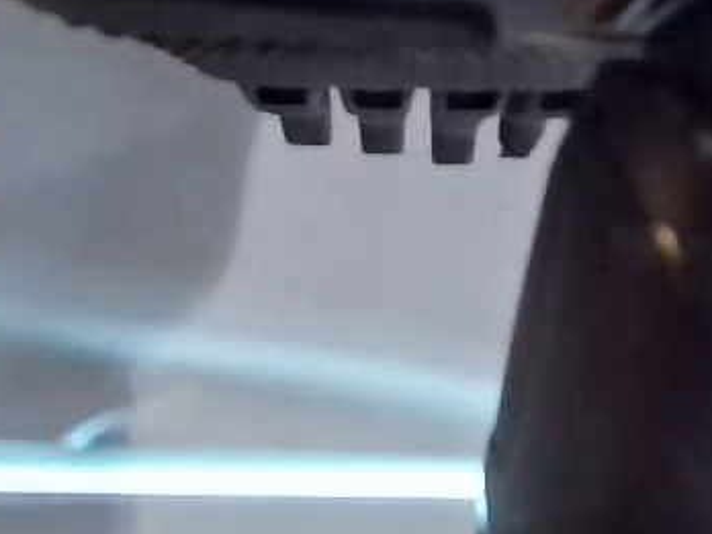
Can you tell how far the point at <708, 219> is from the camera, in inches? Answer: It's roughly 1.9 inches from the lens.
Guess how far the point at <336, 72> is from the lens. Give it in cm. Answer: Looks like 7.7 centimetres.
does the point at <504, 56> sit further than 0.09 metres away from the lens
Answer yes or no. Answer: No.
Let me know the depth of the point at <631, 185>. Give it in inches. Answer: Its depth is about 2.1 inches.
